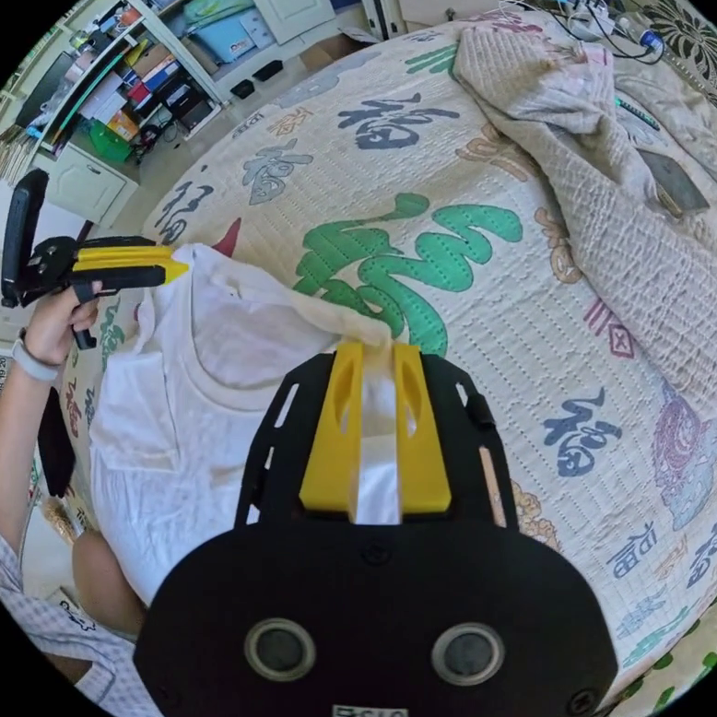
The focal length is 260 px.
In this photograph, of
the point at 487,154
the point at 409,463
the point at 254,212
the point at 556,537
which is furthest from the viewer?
the point at 254,212

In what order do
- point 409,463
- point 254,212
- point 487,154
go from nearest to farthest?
point 409,463 < point 487,154 < point 254,212

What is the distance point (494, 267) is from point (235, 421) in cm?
24.9

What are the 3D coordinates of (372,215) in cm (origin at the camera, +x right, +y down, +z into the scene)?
(1.0, -11.9, 19.7)

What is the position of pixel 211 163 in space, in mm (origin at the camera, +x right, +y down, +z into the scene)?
(-220, -277, 280)

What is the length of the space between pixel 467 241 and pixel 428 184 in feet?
0.231

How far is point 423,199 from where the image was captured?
0.183m

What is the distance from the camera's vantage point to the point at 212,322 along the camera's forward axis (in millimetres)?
233

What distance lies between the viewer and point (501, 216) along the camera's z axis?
0.533 ft

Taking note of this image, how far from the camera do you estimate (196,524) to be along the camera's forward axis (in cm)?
22.8

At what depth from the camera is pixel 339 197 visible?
211mm

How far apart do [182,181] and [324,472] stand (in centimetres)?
47.8

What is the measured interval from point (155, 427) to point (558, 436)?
1.324 ft

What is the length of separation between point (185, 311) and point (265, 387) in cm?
14.1

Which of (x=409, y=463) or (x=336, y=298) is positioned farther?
(x=336, y=298)

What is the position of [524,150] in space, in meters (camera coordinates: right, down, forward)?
(0.143, -0.185, 0.154)

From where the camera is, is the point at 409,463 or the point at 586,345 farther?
the point at 586,345

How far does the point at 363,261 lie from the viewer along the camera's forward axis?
188mm

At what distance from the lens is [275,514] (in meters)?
0.058

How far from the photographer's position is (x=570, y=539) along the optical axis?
0.447 feet

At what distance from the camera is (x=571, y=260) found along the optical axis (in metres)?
0.154

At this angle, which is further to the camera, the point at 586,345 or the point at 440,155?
the point at 440,155

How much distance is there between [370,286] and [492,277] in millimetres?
91
